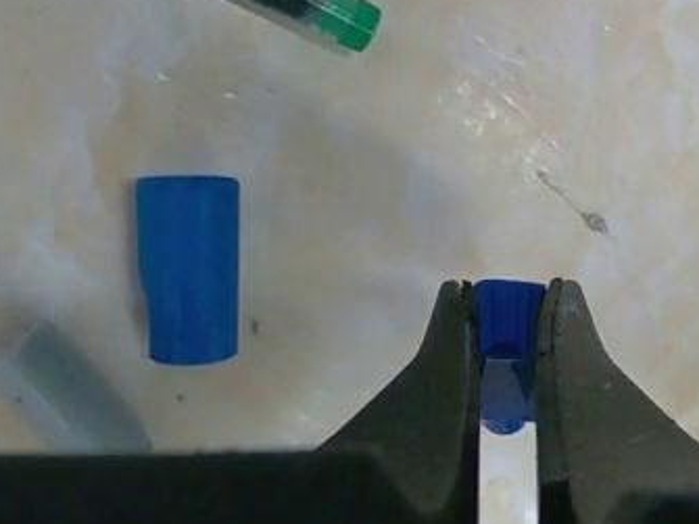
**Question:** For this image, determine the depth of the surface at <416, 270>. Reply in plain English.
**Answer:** Seen from the camera, the surface at <416, 270> lies at a depth of 0.184 metres.

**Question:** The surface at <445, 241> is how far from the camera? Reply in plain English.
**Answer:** The surface at <445, 241> has a depth from the camera of 0.184 metres.

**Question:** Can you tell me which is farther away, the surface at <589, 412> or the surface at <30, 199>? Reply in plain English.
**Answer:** Looking at the surface at <589, 412> and the surface at <30, 199>, the one further back is the surface at <30, 199>.

